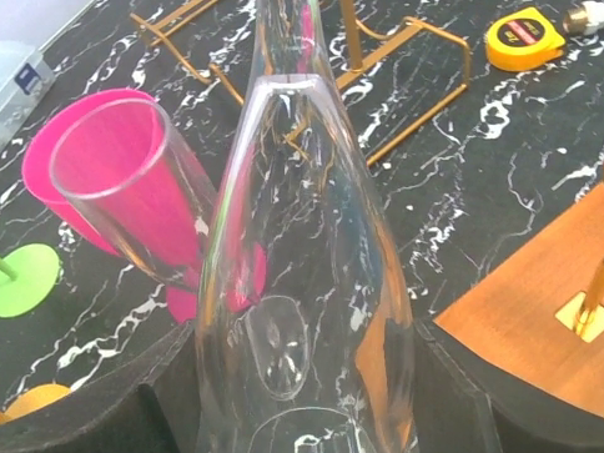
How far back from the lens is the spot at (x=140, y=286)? The camera is 44.9 centimeters from the spot at (x=140, y=286).
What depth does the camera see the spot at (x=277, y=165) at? Depth: 9.7 centimeters.
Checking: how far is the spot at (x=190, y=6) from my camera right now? 67.1 centimeters or so.
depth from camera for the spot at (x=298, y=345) Looks like 10.6 centimeters.
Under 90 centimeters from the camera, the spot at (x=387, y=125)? yes
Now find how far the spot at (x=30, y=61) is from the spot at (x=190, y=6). I get 19.3 centimeters.
